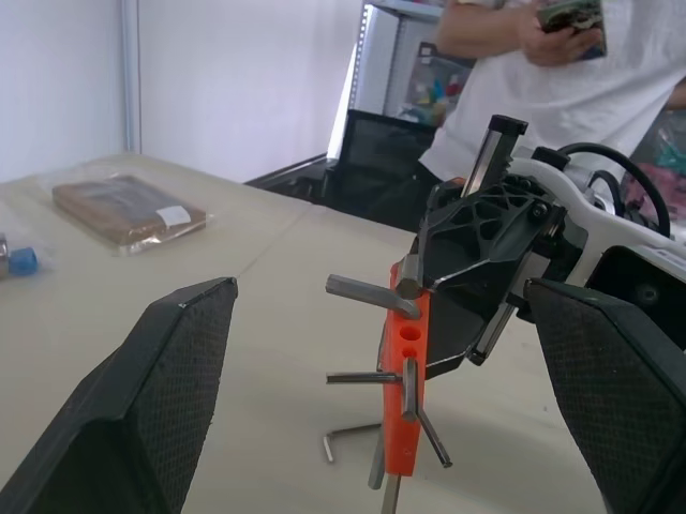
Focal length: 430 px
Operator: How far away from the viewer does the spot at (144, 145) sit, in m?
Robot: 1.117 m
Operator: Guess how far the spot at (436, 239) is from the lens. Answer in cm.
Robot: 12.6 cm
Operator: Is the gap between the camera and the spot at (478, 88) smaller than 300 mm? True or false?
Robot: false
